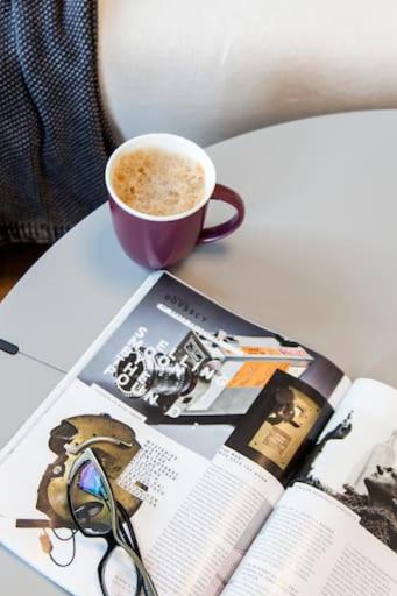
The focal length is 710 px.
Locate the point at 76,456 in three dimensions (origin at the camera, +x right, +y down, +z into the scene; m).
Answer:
(-0.10, 0.13, 0.59)

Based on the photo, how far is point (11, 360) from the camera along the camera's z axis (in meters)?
0.63

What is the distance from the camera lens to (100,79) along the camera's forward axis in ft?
2.96

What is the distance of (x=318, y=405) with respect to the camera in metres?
0.64

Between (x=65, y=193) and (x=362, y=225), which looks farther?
(x=65, y=193)

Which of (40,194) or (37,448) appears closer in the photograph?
(37,448)

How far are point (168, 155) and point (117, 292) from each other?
0.14 m

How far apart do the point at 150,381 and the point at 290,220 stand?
0.77 ft

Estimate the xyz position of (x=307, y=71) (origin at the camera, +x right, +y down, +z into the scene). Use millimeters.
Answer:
(136, -281, 893)

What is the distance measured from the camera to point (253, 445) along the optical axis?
61 cm

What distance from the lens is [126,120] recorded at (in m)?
0.95

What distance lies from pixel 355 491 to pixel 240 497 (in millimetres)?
95

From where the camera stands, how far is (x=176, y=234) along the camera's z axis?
2.14 ft

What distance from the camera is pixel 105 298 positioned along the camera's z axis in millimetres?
681

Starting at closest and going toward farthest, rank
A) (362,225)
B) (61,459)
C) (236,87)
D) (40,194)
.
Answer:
(61,459), (362,225), (236,87), (40,194)

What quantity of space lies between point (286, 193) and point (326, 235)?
62 millimetres

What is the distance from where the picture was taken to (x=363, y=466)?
594 mm

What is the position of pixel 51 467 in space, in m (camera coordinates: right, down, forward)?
(-0.12, 0.14, 0.58)

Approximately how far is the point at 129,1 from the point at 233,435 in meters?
0.57

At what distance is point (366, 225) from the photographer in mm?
753

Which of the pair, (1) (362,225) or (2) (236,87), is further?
(2) (236,87)

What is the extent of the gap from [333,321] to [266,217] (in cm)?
13

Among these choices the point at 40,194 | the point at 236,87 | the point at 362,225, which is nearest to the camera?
the point at 362,225
